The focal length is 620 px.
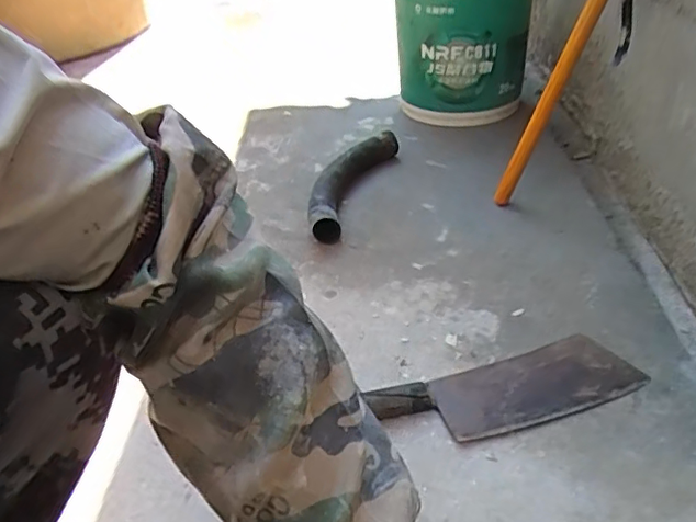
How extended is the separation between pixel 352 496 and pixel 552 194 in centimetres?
86.8

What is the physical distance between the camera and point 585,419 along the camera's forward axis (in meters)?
0.66

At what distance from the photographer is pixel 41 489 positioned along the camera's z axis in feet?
1.20

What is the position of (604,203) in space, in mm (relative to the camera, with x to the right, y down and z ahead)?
(432, -97, 1038)

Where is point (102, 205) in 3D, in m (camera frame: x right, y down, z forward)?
(-0.108, -0.024, 0.271)

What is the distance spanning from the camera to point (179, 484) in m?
0.64

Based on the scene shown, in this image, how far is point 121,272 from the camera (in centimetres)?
29.9

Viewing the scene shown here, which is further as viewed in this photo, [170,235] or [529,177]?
[529,177]

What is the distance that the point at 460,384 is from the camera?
2.302 ft

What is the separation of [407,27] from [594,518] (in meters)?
0.91

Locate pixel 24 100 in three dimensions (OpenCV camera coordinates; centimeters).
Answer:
(-12.9, -6.4, 24.5)

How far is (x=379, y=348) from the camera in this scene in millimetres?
781

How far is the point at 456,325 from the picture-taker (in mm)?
795

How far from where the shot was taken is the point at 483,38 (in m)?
1.14

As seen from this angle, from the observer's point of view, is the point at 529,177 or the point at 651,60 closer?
the point at 651,60

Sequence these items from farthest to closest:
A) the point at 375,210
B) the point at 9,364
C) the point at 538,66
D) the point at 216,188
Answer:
1. the point at 538,66
2. the point at 375,210
3. the point at 216,188
4. the point at 9,364

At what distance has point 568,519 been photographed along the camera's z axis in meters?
0.57

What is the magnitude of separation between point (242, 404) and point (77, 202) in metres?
0.13

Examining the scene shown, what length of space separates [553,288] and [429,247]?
8.02 inches

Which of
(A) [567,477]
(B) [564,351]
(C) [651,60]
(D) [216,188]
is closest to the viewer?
(D) [216,188]

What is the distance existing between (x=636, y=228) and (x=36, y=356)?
0.91m

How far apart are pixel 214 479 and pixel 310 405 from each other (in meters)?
0.07

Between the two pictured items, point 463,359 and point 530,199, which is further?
point 530,199
